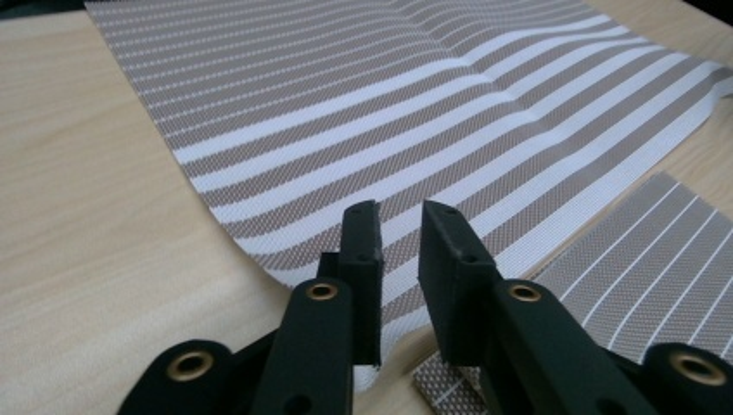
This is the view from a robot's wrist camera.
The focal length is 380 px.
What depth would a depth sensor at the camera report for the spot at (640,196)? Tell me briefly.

Estimated at 23.1cm.

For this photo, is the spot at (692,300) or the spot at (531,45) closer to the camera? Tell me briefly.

The spot at (692,300) is the nearer one.

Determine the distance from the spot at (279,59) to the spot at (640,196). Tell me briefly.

Around 24.9cm.

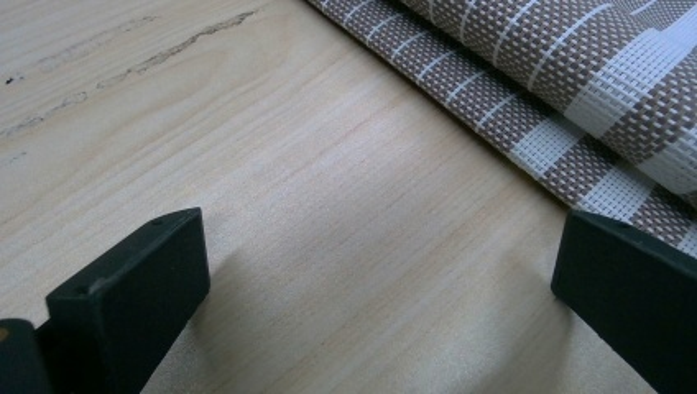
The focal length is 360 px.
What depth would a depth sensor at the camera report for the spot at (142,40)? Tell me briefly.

Estimated at 14.0cm.

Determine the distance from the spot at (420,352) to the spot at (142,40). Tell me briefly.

Around 15.1cm.

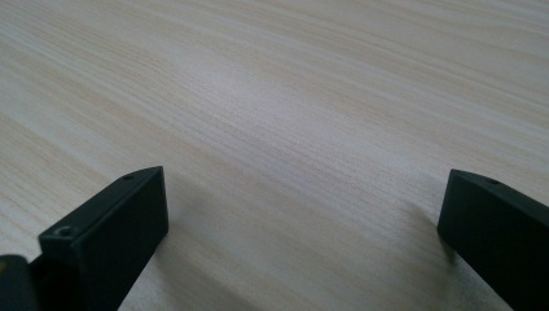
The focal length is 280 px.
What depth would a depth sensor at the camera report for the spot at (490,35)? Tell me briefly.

Estimated at 14.0cm.

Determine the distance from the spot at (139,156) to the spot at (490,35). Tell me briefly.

Around 17.4cm.

